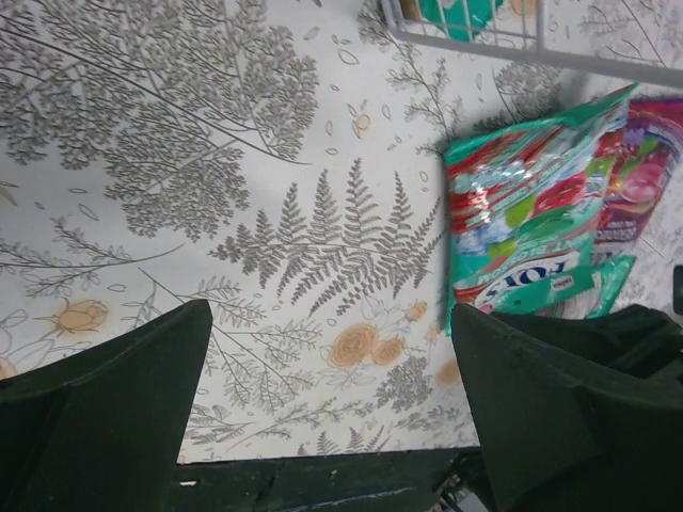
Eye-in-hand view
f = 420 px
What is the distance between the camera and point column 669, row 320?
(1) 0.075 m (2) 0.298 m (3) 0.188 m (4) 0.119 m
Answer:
2
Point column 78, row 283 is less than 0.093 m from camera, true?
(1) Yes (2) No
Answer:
2
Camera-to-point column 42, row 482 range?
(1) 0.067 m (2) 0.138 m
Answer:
1
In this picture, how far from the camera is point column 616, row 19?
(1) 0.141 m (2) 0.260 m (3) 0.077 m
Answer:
2
